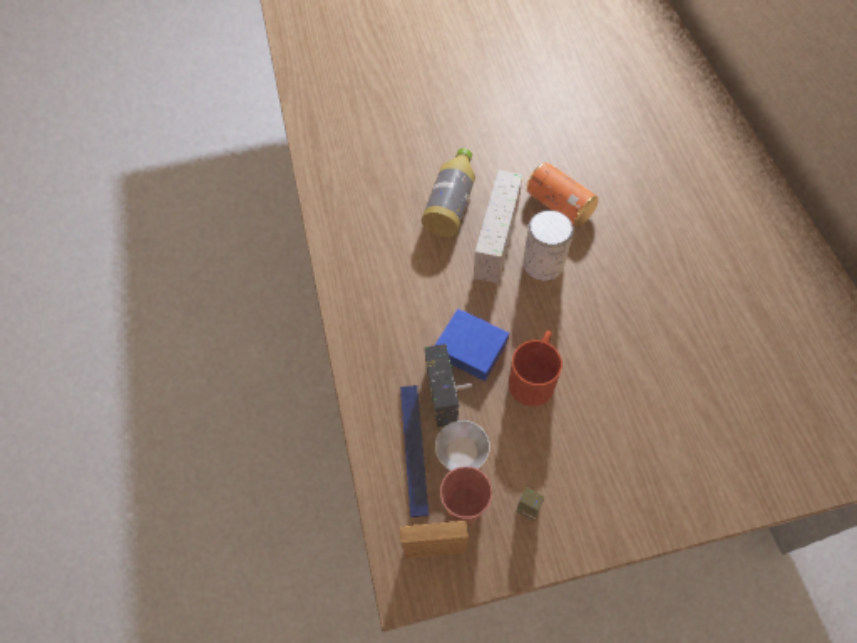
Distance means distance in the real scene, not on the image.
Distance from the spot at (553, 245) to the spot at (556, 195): 157 millimeters
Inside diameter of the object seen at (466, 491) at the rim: 68 millimeters
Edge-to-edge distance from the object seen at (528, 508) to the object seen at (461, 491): 42 millimeters
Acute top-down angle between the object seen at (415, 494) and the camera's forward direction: 2°
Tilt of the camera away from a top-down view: 29°
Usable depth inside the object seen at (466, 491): 83 millimeters
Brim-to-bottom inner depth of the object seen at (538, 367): 81 millimeters
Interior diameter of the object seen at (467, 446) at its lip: 80 millimeters
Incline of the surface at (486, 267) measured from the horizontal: 90°
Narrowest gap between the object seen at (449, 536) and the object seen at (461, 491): 8 millimeters
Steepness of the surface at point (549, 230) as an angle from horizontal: 0°
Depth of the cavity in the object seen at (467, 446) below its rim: 27 millimeters
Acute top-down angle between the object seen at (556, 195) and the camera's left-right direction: 45°
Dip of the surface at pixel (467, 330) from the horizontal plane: 0°
